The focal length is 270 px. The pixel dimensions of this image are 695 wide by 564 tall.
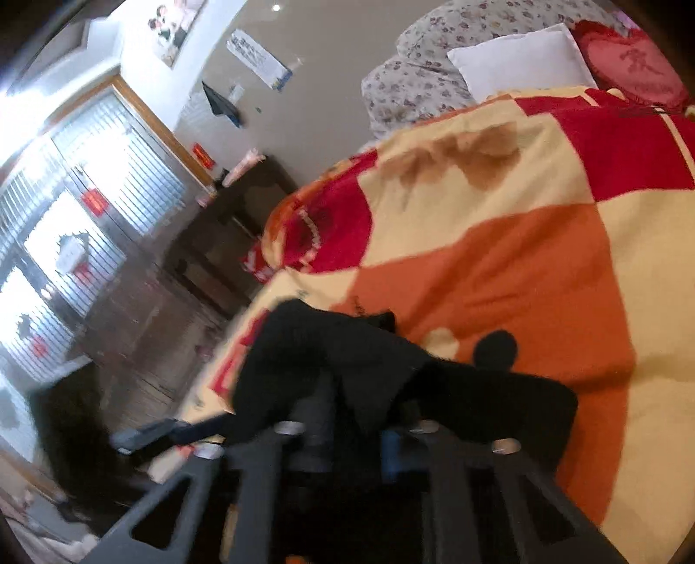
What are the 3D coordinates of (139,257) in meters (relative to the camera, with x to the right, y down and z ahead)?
(-1.669, -0.405, 1.629)

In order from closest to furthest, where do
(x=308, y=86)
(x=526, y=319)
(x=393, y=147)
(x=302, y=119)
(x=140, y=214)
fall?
(x=526, y=319) < (x=393, y=147) < (x=308, y=86) < (x=302, y=119) < (x=140, y=214)

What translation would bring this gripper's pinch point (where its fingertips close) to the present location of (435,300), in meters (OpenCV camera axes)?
(0.063, -0.042, 0.063)

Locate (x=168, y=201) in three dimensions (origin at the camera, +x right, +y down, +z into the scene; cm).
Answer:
(-151.8, -89.9, 175.1)

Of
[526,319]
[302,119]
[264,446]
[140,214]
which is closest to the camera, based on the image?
[264,446]

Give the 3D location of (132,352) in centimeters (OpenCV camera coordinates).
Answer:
(-172.6, 35.6, 160.3)

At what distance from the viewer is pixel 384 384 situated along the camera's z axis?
0.11m

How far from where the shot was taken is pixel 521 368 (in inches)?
4.78

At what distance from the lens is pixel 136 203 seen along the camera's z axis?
154.9 cm

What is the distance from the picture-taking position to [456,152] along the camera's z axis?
0.22m

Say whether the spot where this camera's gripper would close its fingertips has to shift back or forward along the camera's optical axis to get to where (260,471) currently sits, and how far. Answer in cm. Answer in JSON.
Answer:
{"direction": "back", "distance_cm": 6.9}

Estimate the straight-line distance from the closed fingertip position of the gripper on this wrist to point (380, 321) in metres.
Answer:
0.07

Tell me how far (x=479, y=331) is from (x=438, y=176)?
0.556 ft

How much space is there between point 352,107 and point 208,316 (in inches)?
76.03

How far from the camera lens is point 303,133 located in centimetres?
129.2

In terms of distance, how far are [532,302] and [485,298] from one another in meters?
0.03

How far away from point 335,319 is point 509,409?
0.10 m

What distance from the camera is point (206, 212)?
132.9 cm

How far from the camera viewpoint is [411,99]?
2.143 ft

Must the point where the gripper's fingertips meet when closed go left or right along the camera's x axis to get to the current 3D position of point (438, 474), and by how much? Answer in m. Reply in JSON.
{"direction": "right", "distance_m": 0.023}

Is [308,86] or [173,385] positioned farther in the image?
[173,385]

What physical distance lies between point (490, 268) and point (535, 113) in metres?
0.28

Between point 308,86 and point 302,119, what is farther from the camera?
point 302,119

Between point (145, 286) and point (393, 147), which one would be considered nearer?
point (393, 147)

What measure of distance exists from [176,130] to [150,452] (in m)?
2.63

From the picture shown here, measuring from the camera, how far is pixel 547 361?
113mm

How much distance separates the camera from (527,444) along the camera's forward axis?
3.54 inches
